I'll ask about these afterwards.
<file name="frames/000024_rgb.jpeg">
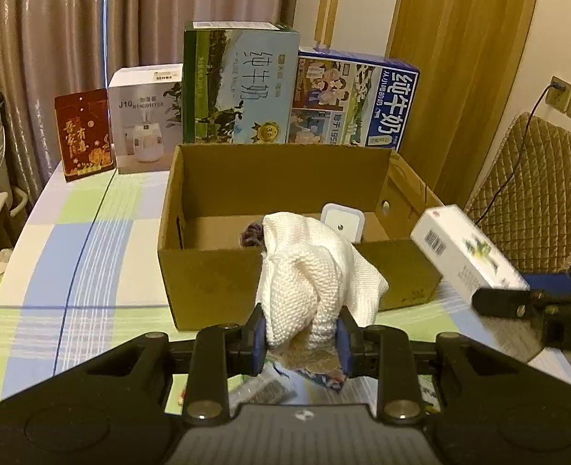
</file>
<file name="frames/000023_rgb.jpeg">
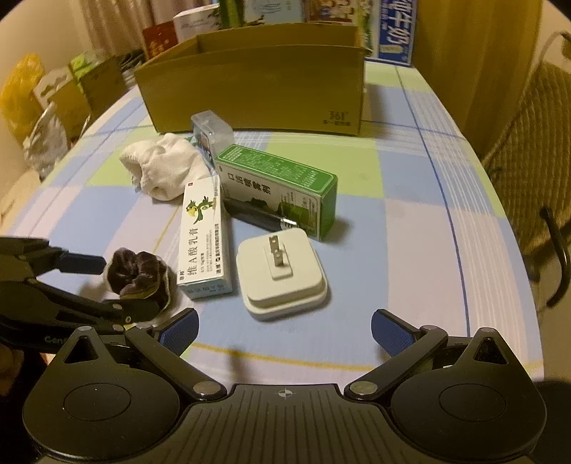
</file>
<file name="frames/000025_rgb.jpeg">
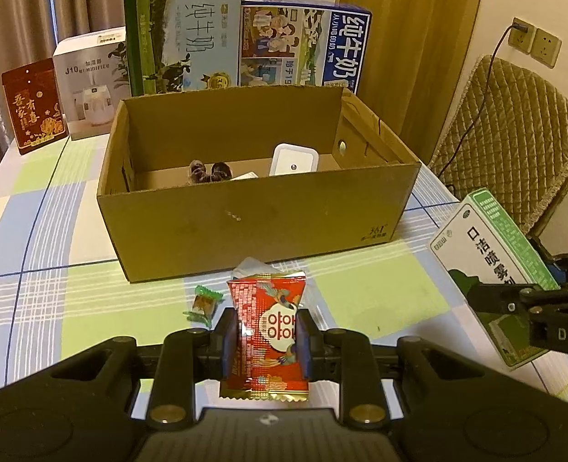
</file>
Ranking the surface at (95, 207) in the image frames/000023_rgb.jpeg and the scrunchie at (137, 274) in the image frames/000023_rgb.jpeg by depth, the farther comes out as the surface at (95, 207) in the image frames/000023_rgb.jpeg.
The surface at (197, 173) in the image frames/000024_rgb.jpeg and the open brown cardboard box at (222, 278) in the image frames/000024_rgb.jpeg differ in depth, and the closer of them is the open brown cardboard box at (222, 278) in the image frames/000024_rgb.jpeg.
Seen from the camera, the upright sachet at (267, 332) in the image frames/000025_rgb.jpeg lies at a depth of 151 mm.
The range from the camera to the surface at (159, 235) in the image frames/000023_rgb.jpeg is 265 mm.
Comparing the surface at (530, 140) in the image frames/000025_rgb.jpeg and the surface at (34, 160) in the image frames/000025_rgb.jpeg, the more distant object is the surface at (530, 140) in the image frames/000025_rgb.jpeg.
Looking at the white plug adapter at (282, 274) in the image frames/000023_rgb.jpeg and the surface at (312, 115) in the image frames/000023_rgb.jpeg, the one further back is the surface at (312, 115) in the image frames/000023_rgb.jpeg.
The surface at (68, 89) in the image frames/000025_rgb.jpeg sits 483 mm from the camera.
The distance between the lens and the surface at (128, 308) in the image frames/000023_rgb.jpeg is 173 mm.
